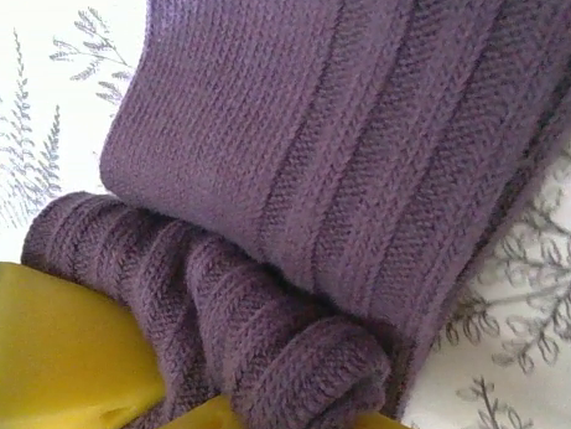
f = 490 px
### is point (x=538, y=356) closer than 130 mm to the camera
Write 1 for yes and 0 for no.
1

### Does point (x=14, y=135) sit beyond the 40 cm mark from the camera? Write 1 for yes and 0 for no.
0

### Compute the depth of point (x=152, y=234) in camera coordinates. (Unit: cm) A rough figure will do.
roughly 10 cm

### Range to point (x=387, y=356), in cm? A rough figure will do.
roughly 9 cm

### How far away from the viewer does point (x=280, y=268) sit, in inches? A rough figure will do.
roughly 4 in

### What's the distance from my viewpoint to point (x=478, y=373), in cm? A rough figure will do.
roughly 9 cm

